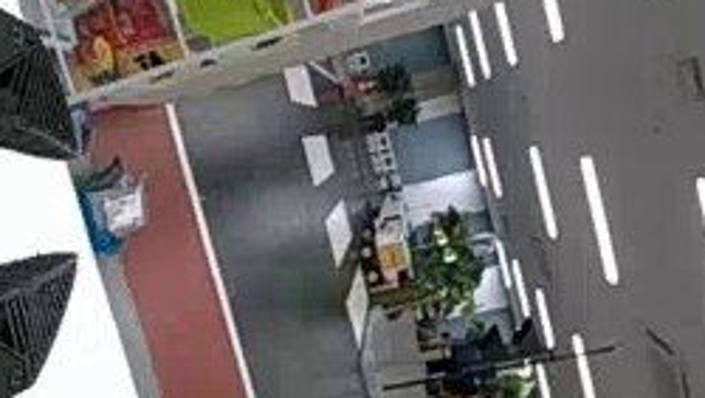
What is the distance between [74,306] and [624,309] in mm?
6515

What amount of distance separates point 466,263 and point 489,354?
2801 millimetres

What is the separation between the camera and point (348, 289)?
6.883 m

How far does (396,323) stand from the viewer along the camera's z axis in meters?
9.555

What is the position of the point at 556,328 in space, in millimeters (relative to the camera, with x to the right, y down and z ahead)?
(3152, 2033, 9892)

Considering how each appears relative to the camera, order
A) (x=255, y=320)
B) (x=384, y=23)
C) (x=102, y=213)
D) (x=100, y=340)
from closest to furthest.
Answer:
(x=100, y=340)
(x=102, y=213)
(x=384, y=23)
(x=255, y=320)

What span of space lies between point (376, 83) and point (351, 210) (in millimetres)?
3398

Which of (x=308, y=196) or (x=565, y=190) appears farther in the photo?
(x=565, y=190)

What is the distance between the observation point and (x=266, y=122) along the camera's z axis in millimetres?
4974

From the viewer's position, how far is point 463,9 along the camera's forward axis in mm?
2479

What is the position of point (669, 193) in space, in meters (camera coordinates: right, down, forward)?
(2.163, -0.036, 4.445)

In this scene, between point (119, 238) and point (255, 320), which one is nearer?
point (119, 238)

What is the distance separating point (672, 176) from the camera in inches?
170.83

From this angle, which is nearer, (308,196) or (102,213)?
(102,213)

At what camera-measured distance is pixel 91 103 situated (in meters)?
1.405

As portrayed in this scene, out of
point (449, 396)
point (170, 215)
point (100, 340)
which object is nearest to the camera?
point (100, 340)

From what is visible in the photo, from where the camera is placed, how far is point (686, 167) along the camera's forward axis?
408.4 cm

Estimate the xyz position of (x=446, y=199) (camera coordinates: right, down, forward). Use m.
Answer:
(1.681, 0.006, 11.411)

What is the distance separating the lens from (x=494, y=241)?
1137.8 centimetres

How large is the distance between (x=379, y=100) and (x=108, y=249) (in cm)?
968.4

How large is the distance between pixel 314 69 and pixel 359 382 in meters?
4.647

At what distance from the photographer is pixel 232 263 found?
3.255 m

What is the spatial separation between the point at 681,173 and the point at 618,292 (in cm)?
231.9
